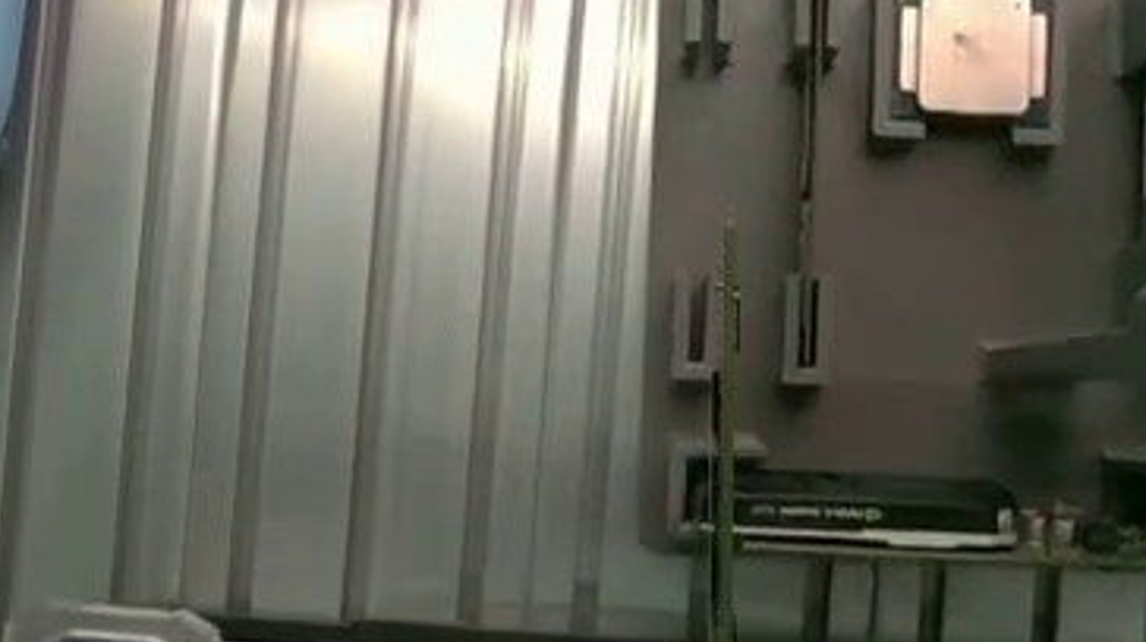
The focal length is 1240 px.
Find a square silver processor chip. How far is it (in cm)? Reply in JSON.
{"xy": [974, 39], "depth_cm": 41.5}
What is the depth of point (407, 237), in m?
0.43
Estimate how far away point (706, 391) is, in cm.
41.8
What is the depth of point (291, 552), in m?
0.42
